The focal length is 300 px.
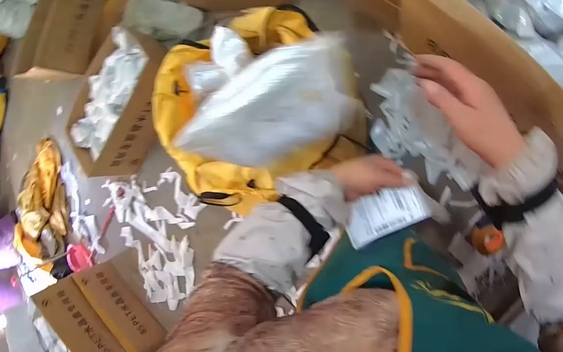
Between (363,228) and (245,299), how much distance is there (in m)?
0.250

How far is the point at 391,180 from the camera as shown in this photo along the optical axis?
0.436m

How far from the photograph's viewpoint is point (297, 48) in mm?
304

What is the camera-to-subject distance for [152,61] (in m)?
1.268

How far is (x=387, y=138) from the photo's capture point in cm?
117.5

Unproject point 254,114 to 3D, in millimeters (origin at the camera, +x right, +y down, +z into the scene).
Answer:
(-32, -71, 342)

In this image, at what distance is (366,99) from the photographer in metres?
1.188

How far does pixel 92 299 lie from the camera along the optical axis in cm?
153.2

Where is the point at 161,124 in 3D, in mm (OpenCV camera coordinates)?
(-334, -147, 771)

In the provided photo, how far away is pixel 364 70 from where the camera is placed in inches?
46.76

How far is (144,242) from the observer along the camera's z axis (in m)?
1.674

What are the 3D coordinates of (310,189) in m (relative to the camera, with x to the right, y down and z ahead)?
(0.040, 0.018, 0.404)

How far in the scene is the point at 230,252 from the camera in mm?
355

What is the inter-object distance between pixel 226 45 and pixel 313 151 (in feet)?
1.155
